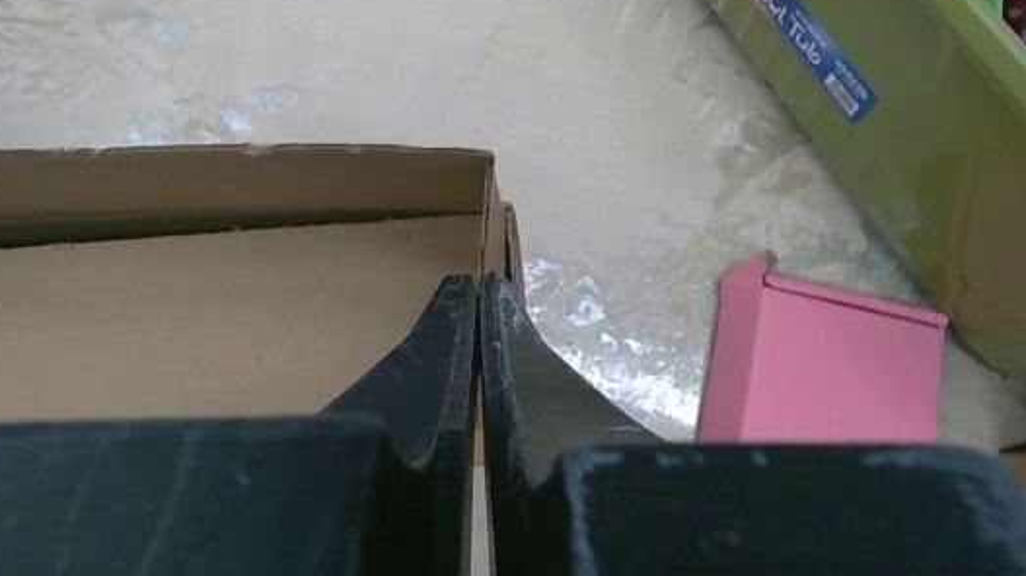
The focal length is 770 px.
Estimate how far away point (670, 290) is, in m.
0.365
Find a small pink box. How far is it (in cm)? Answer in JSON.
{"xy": [816, 362], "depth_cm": 32.6}
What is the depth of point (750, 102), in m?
0.392
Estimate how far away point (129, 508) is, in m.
0.031
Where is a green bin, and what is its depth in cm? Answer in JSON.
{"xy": [951, 135], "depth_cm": 26.0}
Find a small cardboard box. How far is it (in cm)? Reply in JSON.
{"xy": [182, 281], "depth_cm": 19.9}
